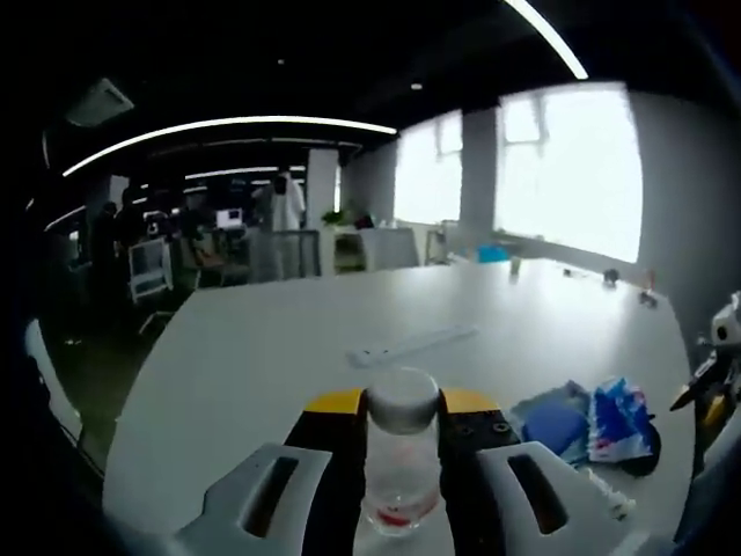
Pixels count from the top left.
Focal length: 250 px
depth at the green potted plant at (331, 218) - 342.9 cm.
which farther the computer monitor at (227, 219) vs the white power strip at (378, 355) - The computer monitor.
